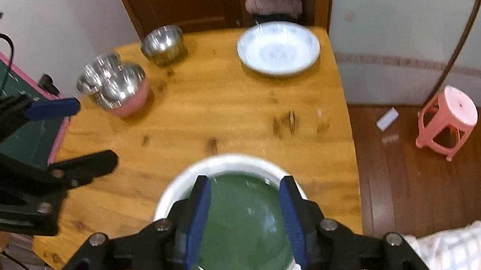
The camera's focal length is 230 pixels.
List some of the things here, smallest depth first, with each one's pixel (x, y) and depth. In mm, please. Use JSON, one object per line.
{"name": "pink bowl", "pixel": [132, 106], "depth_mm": 407}
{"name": "stainless steel bowl", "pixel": [119, 88], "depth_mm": 442}
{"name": "white shallow bowl", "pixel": [279, 49], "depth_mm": 486}
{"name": "stainless steel bowl", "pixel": [91, 80], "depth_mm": 512}
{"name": "stainless steel bowl", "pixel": [164, 45], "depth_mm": 519}
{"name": "white paper", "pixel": [386, 120], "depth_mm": 1088}

